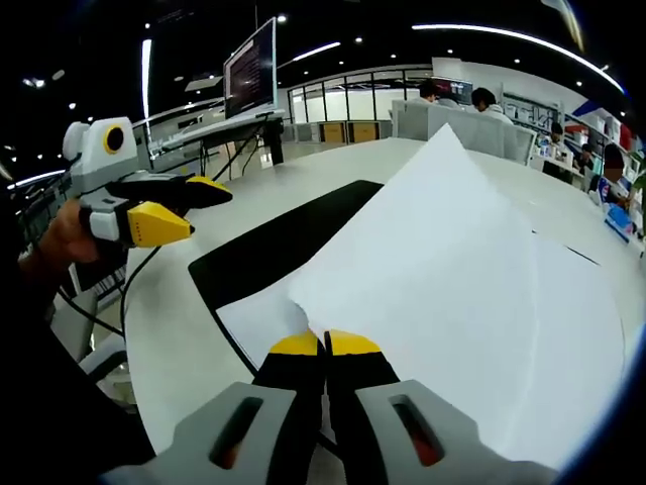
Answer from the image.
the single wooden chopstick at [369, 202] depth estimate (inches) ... Single wooden chopstick not visible
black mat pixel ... [274, 243]
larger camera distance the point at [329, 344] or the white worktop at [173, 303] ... white worktop at [173, 303]
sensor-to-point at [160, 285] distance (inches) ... 7
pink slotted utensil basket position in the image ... Not in view
